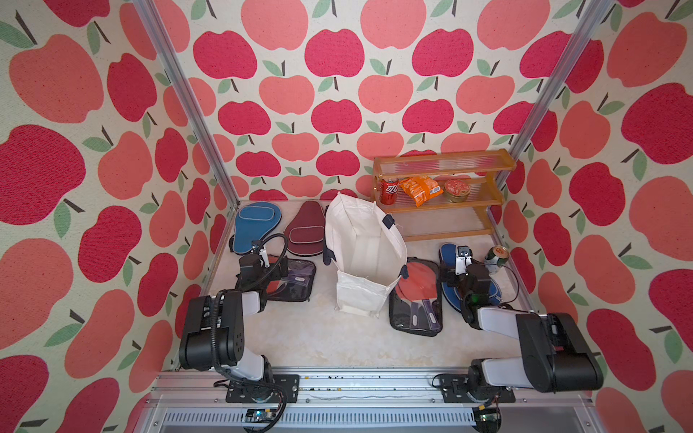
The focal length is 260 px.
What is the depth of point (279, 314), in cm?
90.2
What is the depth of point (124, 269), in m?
0.649
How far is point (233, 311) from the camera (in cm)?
48.7
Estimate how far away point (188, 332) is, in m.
0.464
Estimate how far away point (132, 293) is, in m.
0.680
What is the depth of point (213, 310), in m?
0.519
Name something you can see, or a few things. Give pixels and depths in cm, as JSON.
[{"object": "maroon paddle case", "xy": [305, 230], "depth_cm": 106.7}]
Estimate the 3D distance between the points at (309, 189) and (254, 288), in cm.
60.0
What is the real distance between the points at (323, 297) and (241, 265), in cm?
32.7
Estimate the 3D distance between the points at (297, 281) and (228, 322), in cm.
46.5
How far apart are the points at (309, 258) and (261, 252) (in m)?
0.218
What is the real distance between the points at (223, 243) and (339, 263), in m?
0.626
